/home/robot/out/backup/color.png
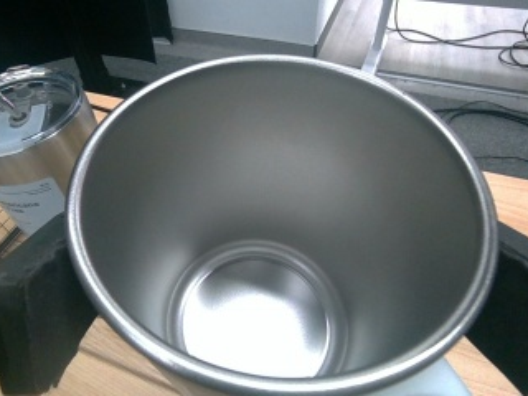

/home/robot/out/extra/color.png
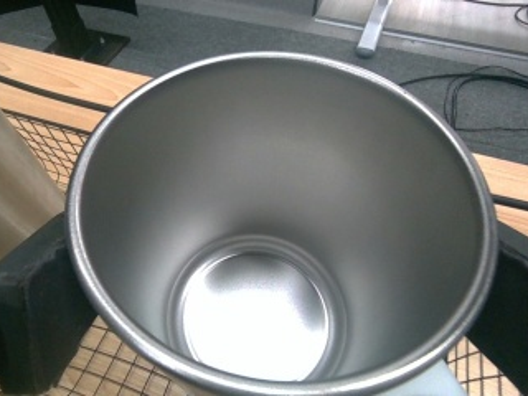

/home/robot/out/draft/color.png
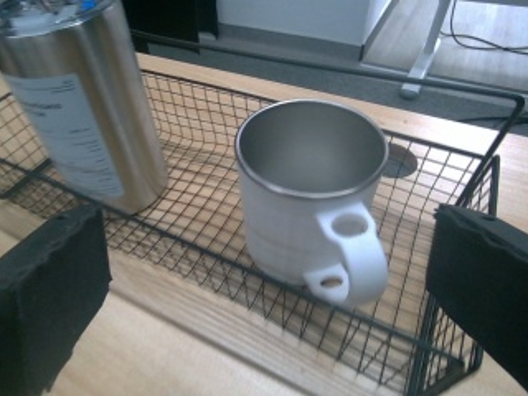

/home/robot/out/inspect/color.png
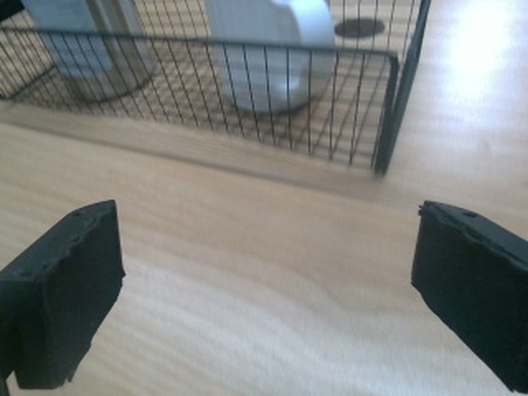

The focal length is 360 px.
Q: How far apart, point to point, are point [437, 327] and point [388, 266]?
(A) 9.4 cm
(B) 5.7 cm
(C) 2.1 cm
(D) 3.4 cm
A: D
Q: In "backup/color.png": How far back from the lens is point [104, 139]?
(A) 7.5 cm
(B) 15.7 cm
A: A
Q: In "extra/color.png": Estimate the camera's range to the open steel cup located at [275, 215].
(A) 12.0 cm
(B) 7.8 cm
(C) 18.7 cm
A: A
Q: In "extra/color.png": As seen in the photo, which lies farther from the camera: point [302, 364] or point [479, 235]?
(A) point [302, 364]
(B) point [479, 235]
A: A
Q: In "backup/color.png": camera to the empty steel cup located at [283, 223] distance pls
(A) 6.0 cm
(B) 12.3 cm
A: B
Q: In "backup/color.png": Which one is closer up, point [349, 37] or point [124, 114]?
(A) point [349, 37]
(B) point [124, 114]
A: B
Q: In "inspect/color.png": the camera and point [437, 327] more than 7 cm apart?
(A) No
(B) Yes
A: B
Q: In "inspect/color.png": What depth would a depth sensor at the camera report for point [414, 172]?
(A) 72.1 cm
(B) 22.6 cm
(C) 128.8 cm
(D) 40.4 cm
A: B
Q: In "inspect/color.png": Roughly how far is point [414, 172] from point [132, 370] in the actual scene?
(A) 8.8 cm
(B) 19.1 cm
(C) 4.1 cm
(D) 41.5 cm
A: B
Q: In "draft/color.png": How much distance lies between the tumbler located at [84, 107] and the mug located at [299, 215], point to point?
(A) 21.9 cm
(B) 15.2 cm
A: B
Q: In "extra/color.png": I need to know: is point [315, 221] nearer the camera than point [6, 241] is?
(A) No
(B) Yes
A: B
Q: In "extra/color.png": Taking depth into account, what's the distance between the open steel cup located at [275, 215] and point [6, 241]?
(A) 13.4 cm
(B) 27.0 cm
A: A
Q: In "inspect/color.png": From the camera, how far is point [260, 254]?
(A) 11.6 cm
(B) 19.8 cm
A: B
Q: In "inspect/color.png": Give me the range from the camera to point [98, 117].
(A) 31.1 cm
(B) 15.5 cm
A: A
